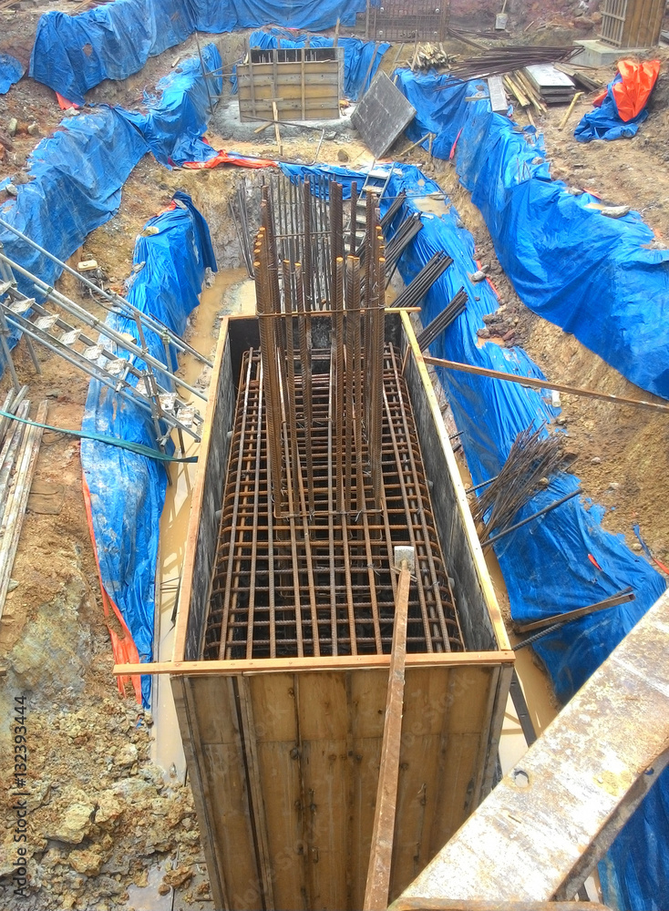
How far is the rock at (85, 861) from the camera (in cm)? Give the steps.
Endpoints: (67, 859), (103, 859)
Real span: about 29.3 cm
Apparent span = 103 - 67 = 36 px
Focal length: about 610 px
Distance = focal length * real span / apparent span = 610 * 29.3 / 36 = 496.5 cm
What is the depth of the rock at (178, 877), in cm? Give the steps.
Endpoints: (163, 882), (192, 868)
Real span: about 26.6 cm
Apparent span = sqrt((192 - 163)^2 + (882 - 868)^2) = 32 px
Distance = focal length * real span / apparent span = 610 * 26.6 / 32 = 507.1 cm
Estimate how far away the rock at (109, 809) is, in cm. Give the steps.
Endpoints: (112, 791), (96, 824)
Real span: about 30.8 cm
Apparent span = sqrt((112 - 96)^2 + (824 - 791)^2) = 37 px
Distance = focal length * real span / apparent span = 610 * 30.8 / 37 = 507.8 cm
